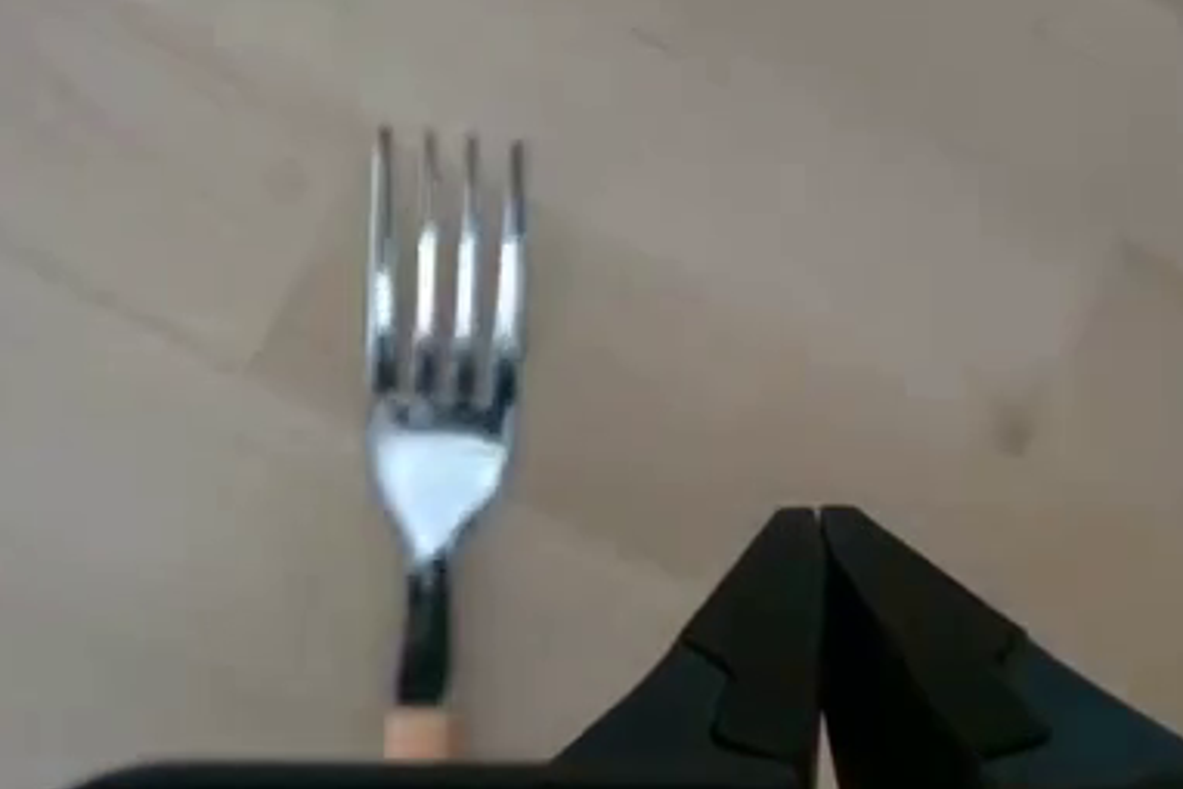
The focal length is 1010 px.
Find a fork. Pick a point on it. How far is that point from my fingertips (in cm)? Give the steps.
Where the fingertips would meet: at (832, 549), depth ≈ 10.9 cm
Fork: at (438, 379), depth ≈ 16.9 cm
Ahead = object depth − fingertip depth = 16.9 − 10.9 = 6.0 cm
Right of the fingertips ≈ -6.1 cm
Down from the fingertips ≈ -1.8 cm
Distance = √(ahead² + right² + down²) = √(6.0² + (-6.1)² + (-1.8)²) = 8.7 cm
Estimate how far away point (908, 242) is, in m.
0.184
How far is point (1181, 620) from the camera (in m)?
0.191
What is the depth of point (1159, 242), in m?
0.193
